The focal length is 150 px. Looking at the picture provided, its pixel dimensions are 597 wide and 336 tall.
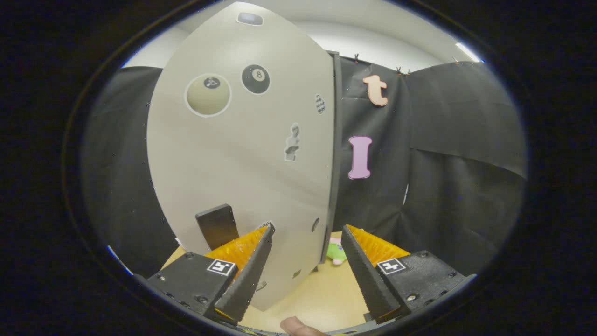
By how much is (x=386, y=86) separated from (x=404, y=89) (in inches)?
6.79

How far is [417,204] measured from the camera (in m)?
0.823

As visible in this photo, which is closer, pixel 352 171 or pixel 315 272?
pixel 315 272

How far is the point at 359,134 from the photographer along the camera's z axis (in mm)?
860

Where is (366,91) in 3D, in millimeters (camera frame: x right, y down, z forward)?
(416, -588, 792)

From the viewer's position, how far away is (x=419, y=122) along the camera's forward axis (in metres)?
0.759

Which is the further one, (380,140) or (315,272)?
(380,140)

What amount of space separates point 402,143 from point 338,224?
0.803 m

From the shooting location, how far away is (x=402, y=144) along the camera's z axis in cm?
86.5

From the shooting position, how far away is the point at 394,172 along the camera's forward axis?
90.9 centimetres

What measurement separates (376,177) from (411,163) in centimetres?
31.7

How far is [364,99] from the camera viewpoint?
806mm

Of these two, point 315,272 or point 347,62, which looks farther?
point 347,62

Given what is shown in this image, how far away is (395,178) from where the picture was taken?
0.916 metres

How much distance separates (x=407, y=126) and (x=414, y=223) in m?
0.816

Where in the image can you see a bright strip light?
[468, 52]

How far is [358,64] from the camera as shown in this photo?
74.1cm

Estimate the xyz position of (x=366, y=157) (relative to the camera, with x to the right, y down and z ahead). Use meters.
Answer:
(0.405, -0.090, 0.891)
